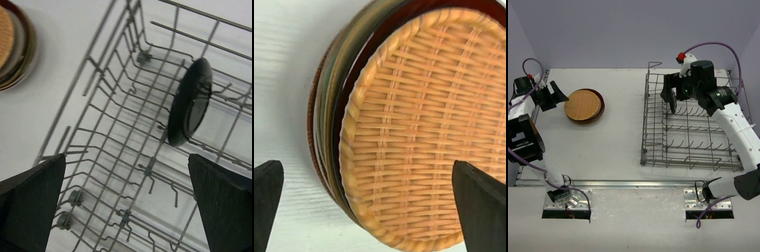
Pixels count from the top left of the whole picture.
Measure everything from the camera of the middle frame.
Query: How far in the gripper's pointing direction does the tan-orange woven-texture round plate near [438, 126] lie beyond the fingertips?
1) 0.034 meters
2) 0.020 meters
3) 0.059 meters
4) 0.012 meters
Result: 3) 0.059 meters
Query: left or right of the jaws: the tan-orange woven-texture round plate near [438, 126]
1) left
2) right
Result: 2) right
